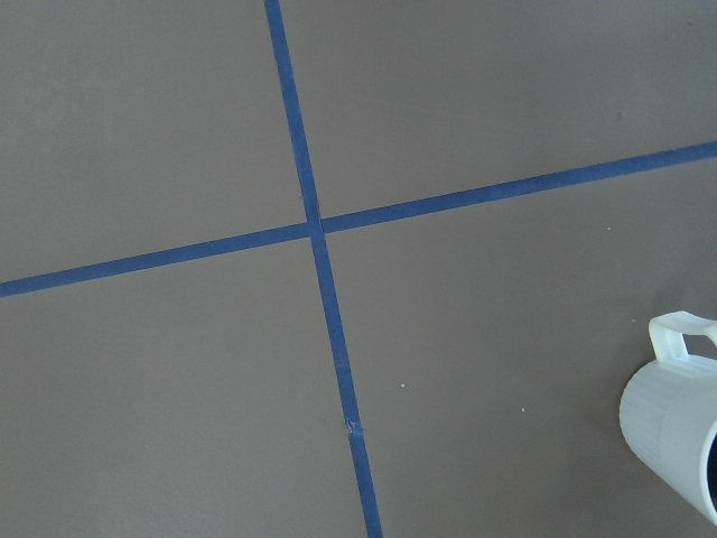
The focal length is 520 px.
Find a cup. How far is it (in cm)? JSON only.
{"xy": [668, 404], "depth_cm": 28.3}
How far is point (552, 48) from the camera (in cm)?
33.7
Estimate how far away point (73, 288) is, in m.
0.359
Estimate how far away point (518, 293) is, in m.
0.340
